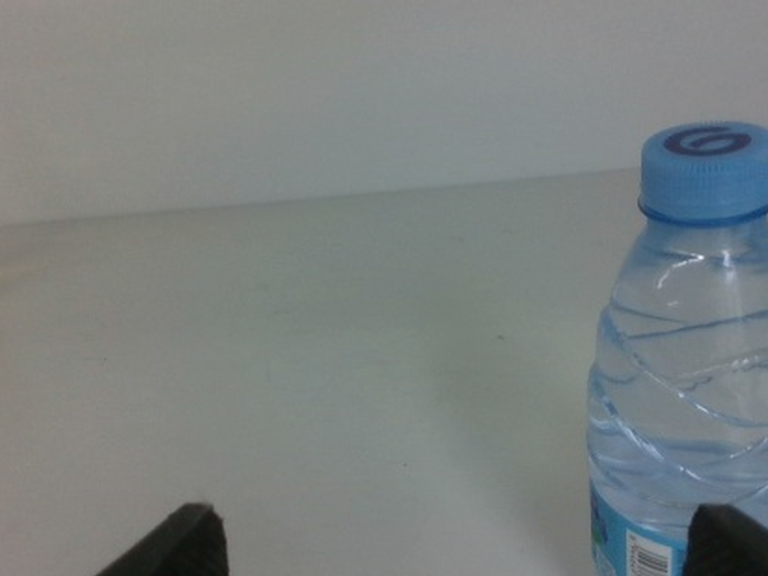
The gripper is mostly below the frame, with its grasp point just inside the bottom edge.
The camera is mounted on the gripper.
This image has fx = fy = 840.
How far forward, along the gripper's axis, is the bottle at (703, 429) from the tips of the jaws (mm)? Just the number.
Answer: 89
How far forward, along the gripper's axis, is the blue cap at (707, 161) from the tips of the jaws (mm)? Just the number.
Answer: 89
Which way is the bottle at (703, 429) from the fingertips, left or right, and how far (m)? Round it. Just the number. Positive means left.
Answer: -0.07
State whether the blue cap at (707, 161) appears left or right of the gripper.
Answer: right
